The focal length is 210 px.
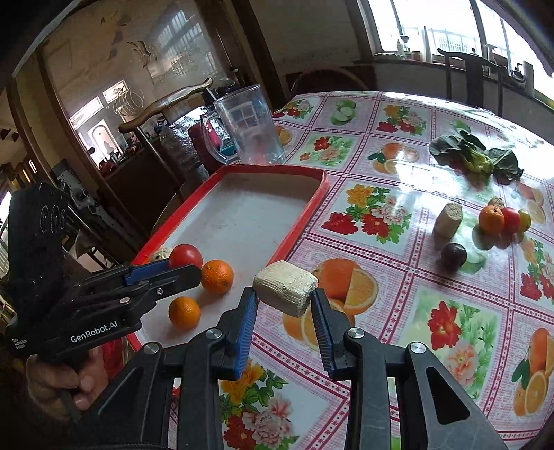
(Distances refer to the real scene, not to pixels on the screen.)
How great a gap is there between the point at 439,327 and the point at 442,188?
185 millimetres

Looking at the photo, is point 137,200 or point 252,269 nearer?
point 252,269

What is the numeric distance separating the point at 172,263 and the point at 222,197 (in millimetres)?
204

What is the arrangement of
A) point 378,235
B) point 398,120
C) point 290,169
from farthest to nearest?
point 398,120 > point 290,169 > point 378,235

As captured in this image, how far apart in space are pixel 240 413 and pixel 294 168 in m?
0.293

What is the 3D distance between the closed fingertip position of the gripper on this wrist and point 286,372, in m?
0.074

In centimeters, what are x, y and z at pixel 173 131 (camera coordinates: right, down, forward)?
(-38.0, -37.5, 61.2)

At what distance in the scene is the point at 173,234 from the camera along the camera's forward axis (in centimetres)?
30.9

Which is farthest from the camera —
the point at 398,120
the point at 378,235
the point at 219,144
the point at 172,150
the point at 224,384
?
the point at 172,150

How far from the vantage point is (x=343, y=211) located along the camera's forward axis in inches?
9.70

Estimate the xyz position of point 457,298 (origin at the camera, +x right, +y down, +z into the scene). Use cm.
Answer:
(15.6, 5.4, 13.6)

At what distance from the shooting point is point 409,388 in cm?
5.1

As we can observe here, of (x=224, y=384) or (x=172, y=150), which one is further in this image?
(x=172, y=150)

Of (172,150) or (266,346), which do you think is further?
(172,150)

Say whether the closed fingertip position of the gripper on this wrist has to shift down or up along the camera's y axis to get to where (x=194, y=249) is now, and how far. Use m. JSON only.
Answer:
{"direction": "up", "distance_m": 0.028}

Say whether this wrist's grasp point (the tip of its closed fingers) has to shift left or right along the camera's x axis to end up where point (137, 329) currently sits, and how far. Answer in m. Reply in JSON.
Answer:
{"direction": "left", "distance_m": 0.082}

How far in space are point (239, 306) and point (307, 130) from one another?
15.73 inches

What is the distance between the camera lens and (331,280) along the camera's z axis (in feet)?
0.632

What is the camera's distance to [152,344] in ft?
0.216

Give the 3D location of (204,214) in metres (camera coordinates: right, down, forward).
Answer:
(-0.125, -0.038, 0.327)

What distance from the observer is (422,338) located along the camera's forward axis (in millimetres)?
129

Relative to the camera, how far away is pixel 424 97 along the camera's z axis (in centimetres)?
31.3

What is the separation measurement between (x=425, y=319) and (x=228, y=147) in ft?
1.488

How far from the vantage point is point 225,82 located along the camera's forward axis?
1137 mm

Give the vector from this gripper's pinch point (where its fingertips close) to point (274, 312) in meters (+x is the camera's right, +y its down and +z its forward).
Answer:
(-0.008, 0.032, 0.059)

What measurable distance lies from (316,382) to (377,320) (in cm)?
7.1

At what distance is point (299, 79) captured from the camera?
4.741 feet
